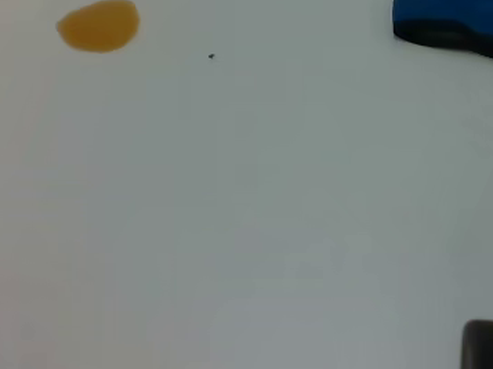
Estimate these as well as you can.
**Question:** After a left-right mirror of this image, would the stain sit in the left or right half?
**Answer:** right

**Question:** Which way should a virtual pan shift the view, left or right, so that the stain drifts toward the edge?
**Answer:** right

